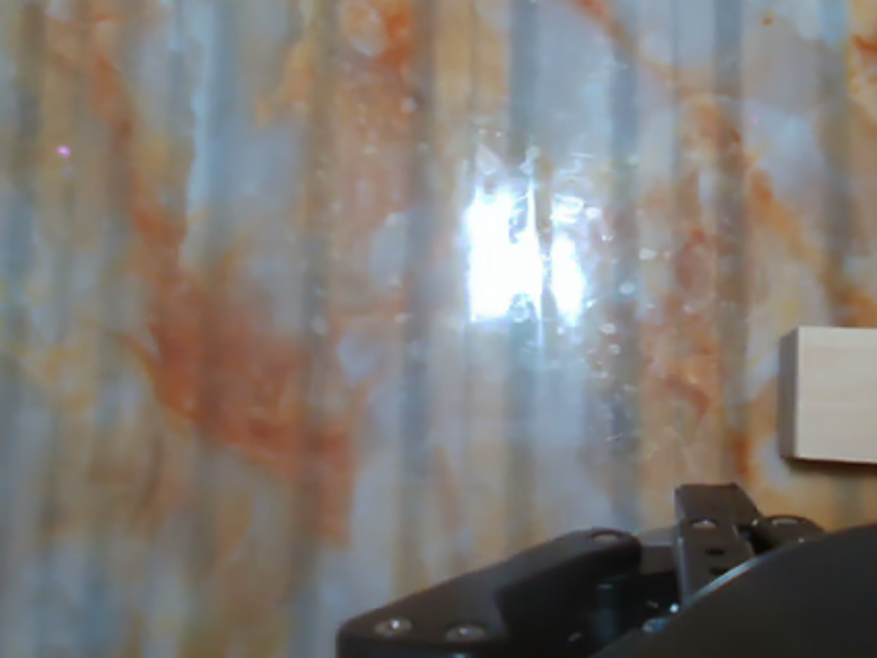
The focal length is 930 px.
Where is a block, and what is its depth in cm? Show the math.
Location: (861, 375)
Opposite edges: (859, 461), (863, 329)
Size in the image = sqrt((863 - 859)**2 + (461 - 329)**2) = 132 px
Real size ~ 4.8 cm
Distance from the camera = focal length * real size / size in the image = 930 * 4.8 / 132 = 33.8 cm
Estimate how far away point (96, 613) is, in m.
0.400
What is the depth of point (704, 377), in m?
0.394
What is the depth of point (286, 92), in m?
0.423
